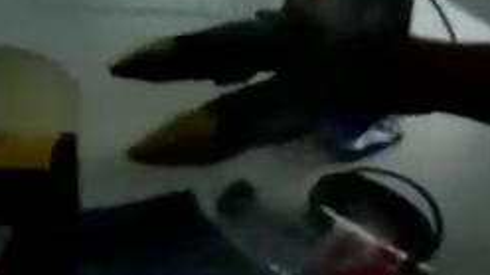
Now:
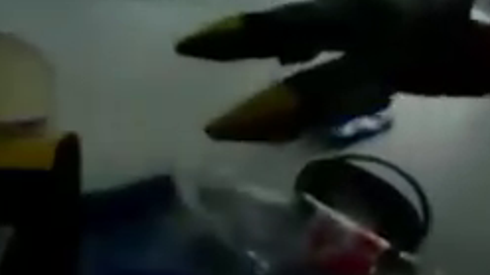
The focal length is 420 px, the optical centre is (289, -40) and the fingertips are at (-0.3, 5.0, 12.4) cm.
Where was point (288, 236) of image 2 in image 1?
[306, 248]
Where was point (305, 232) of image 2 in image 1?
[323, 244]
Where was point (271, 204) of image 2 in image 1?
[288, 217]
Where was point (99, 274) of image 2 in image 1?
out of view
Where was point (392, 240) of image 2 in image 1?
[409, 251]
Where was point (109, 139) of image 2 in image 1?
[122, 152]
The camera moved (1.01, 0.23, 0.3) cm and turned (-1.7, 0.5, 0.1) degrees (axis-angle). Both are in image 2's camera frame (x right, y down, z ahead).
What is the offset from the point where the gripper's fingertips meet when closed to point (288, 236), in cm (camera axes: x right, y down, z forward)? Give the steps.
Match in image 1: (306, 248)
Lens distortion: too large to triangulate
Estimated depth ≈ 22.4 cm
Right of the camera ≈ -0.1 cm
Down from the camera ≈ 17.4 cm
Offset = (right, down, depth) - fingertips = (-0.1, 17.4, 22.4) - (-0.3, 5.0, 12.4) = (0.2, 12.4, 10.0) cm
Between the fingers? no
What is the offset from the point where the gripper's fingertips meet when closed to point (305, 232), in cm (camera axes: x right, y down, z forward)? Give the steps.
Match in image 1: (323, 244)
Lens distortion: too large to triangulate
Estimated depth ≈ 21.9 cm
Right of the camera ≈ 1.0 cm
Down from the camera ≈ 16.7 cm
Offset = (right, down, depth) - fingertips = (1.0, 16.7, 21.9) - (-0.3, 5.0, 12.4) = (1.3, 11.7, 9.5) cm
Between the fingers? no
